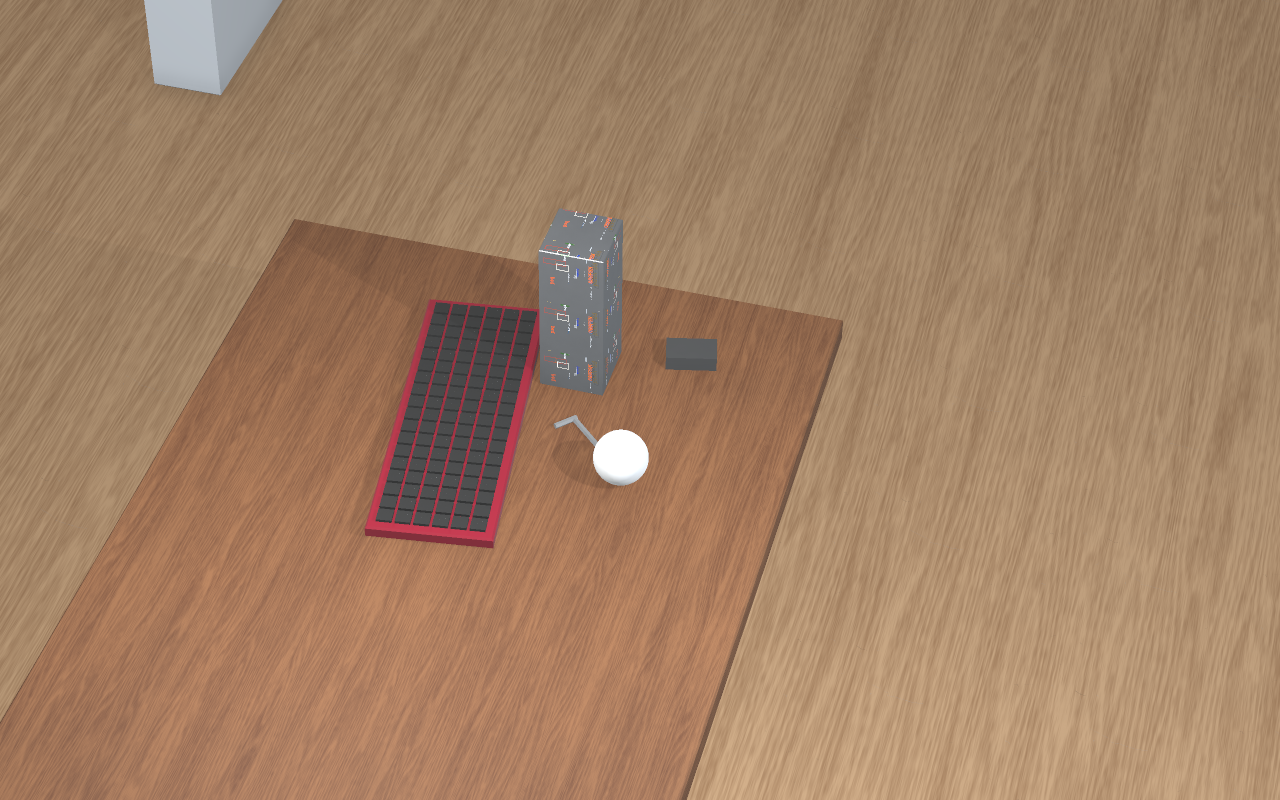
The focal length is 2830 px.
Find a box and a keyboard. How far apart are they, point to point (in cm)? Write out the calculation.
Box: pixel (580, 301), depth ≈ 290.7 cm
Keyboard: pixel (457, 425), depth ≈ 292.5 cm
Difference in the image plane ≈ 18.1 cm
Depth difference = 292.5 − 290.7 = 1.8 cm
Distance = √(difference in the image plane² + depth difference²) = √(18.1² + 1.8²) = 18.2 cm
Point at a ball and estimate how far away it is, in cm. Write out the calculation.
Pixel: (620, 457)
Opposite edges: (601, 477), (640, 438)
Apparent size = √((640 − 601)² + (477 − 438)²) = 55 px
Real size ≈ 5.6 cm
Depth = focal length × real size / apparent size = 2830 × 5.6 / 55 = 288.1 cm
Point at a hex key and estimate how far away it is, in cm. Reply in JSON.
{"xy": [579, 426], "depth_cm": 294.5}
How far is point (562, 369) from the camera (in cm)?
297.7
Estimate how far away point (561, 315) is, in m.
2.927
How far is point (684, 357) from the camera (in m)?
3.009
